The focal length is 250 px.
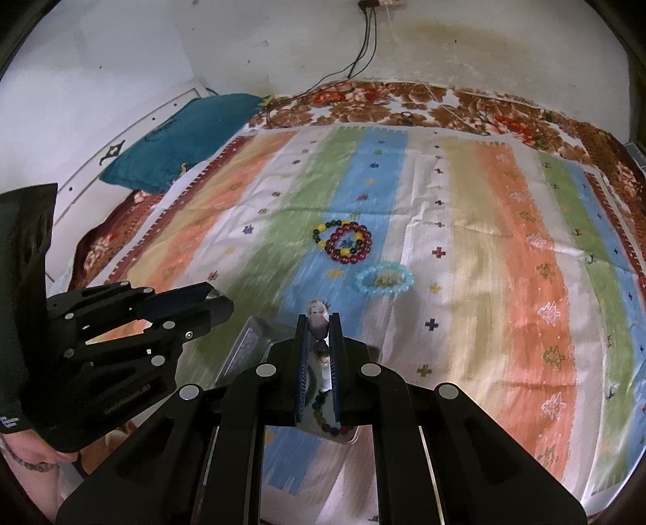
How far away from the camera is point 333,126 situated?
2.283 ft

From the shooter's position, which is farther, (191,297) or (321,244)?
(321,244)

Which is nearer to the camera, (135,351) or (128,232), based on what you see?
(135,351)

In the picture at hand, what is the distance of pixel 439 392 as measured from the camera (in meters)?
0.066

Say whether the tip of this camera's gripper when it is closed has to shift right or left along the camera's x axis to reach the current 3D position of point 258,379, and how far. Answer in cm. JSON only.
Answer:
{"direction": "left", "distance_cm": 2.2}

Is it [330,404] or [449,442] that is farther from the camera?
[330,404]

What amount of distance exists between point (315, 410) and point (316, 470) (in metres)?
0.071

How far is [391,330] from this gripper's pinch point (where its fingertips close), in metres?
0.178

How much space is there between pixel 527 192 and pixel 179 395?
0.616 meters

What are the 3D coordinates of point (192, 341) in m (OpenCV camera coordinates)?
(-0.187, 0.111, 0.311)

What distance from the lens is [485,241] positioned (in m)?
0.325

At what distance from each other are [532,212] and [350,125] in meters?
0.565

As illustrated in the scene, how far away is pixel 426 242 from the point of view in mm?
347

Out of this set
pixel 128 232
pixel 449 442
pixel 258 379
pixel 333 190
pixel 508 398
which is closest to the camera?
pixel 449 442

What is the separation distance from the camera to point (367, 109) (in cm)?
72.7

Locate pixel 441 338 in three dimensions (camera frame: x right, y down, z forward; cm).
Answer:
(13.8, 8.7, 25.7)

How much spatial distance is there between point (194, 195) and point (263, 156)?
0.736 ft

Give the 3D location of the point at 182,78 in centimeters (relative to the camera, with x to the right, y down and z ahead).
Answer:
(-71.6, -94.8, 84.8)

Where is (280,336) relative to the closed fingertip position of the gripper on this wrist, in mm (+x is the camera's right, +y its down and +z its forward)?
(-48, 45, 138)

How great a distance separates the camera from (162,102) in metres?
0.801

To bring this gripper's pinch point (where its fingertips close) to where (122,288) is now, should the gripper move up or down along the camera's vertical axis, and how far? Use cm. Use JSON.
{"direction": "up", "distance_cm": 1.9}

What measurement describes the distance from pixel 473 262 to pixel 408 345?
0.520ft

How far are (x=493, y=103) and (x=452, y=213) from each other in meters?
0.630

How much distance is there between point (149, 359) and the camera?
85 mm

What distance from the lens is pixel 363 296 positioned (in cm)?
32.0

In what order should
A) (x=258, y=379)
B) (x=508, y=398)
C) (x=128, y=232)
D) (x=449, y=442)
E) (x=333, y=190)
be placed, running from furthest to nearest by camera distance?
(x=128, y=232) → (x=333, y=190) → (x=508, y=398) → (x=258, y=379) → (x=449, y=442)

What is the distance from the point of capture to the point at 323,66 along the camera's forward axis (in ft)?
2.532
